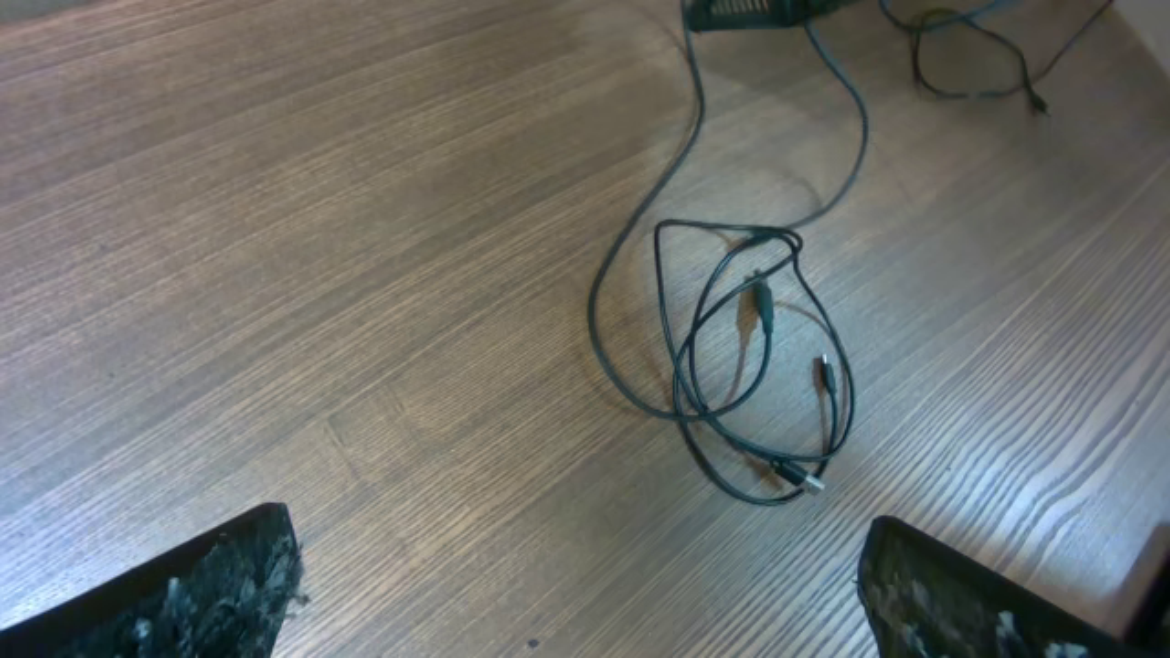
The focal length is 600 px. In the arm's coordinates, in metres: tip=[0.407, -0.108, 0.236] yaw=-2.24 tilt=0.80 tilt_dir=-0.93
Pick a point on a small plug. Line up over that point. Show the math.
Small plug: pixel (790, 472)
Spot straight below the gripper: (464, 523)
Gap right in the picture ≈ 0.210 m
Gap up in the picture ≈ 0.034 m
Picture right, in the arm's axes = (cos(yaw), sin(yaw)) = (cos(-2.24), sin(-2.24)) = (-0.620, -0.784)
Picture up, in the arm's axes = (-sin(yaw), cos(yaw)) = (0.784, -0.620)
Move = gap right · picture right + gap up · picture up = 0.210 · (-0.620, -0.784) + 0.034 · (0.784, -0.620) = (-0.104, -0.186) m
Goal = tip + move = (0.407, -0.108) + (-0.104, -0.186) = (0.303, -0.294) m
Distance to move = √((-0.104)² + (-0.186)²) = 0.213 m
Lined up already (within 0.02 m)? 0.213 ≥ 0.02, so no
